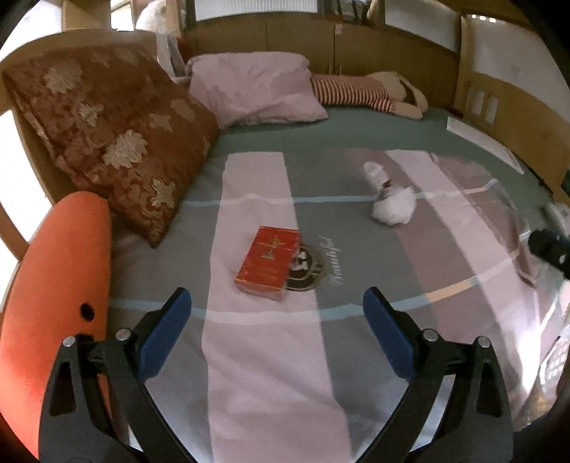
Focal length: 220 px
Along the viewing direction, how far away is pixel 449,312 in inches? No need to be exact. Answer: 8 inches
Is the camera more than 30 inches away from pixel 225,275? Yes or no? Answer: no
How far from the camera would you say pixel 306,248 is in inches? No need to be exact. Answer: 12 inches
